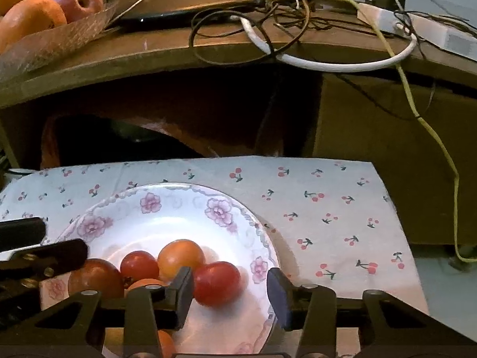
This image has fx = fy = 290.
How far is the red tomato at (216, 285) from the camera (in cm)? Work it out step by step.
Real size ~ 2.9 cm
Edges: (214, 263), (219, 306)
Size in pixels = sqrt((219 - 214)**2 + (306 - 263)**2) = 43 px
Distance from the camera = focal length * real size / size in pixels = 290 * 2.9 / 43 = 19.6 cm
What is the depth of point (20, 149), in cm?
33.4
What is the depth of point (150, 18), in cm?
30.3
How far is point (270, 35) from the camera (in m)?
0.237
